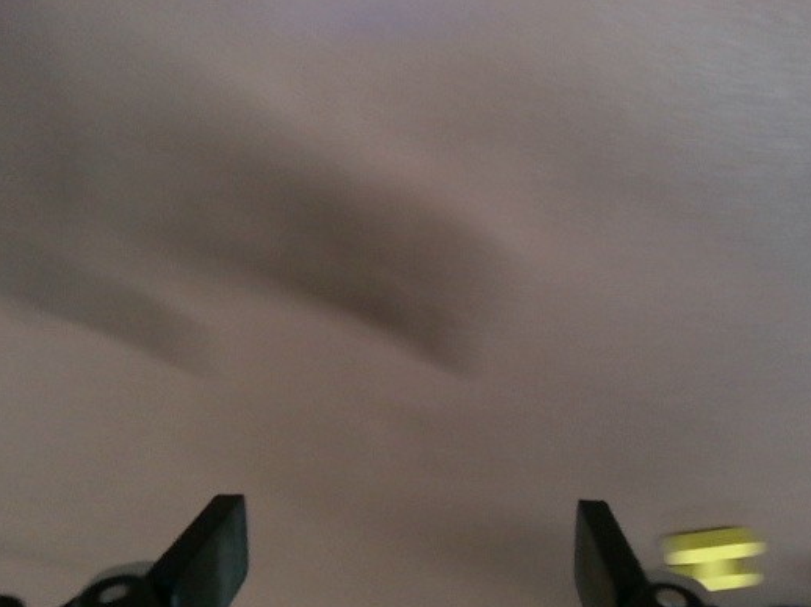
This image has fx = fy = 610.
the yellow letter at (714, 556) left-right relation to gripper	Right
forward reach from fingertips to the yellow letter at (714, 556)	3.1 in
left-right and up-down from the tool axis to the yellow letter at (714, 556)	4.7 in to the right; 1.9 in down
